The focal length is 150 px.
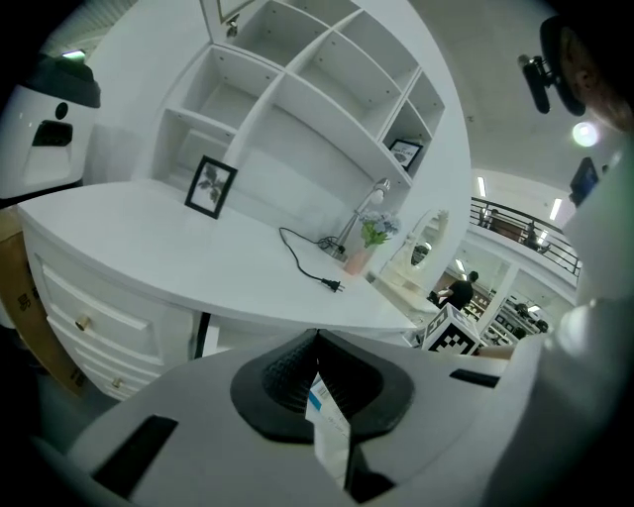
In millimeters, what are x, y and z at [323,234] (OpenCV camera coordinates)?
(43, -116, 831)

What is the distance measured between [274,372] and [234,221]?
0.496 m

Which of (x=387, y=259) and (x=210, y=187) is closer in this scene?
(x=210, y=187)

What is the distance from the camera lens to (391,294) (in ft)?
3.080

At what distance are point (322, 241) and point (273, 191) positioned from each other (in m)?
0.337

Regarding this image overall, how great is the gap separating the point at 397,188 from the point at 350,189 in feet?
0.823

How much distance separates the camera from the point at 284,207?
694 millimetres

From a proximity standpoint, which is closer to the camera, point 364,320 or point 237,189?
point 364,320

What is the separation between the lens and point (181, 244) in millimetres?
200

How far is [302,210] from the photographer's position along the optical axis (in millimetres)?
732

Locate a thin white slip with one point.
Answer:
(326, 420)

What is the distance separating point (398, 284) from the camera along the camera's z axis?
1094 millimetres

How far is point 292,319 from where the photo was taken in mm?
199

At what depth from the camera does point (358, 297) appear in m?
0.416

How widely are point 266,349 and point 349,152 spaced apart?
81.2 cm

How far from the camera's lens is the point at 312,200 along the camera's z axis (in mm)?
729

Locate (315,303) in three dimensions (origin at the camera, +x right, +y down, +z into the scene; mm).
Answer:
(-1, 90, 270)

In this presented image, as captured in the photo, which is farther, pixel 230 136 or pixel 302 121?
pixel 302 121
